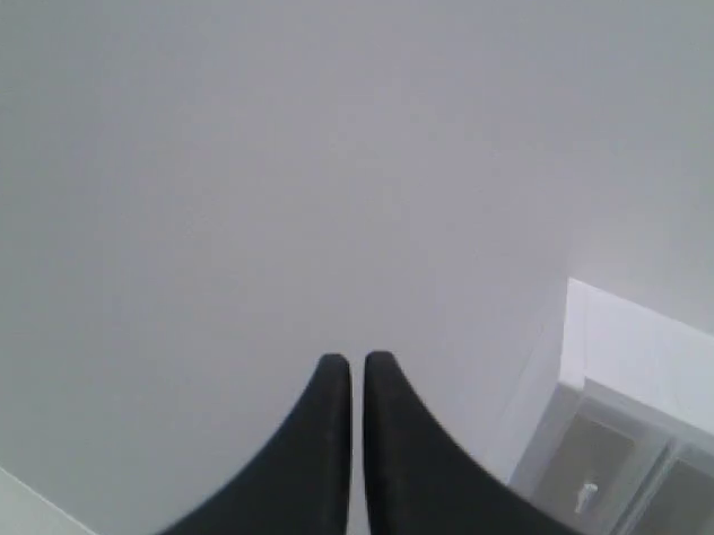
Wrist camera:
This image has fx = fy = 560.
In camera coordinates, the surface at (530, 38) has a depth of 22.8 in.
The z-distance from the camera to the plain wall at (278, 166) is 27.3 in.
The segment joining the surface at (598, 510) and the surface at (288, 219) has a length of 18.0 in.
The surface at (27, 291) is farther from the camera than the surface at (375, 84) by 10.2 in.
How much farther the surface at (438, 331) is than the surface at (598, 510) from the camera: 9.8 in.
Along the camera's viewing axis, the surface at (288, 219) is 28.1 in out.
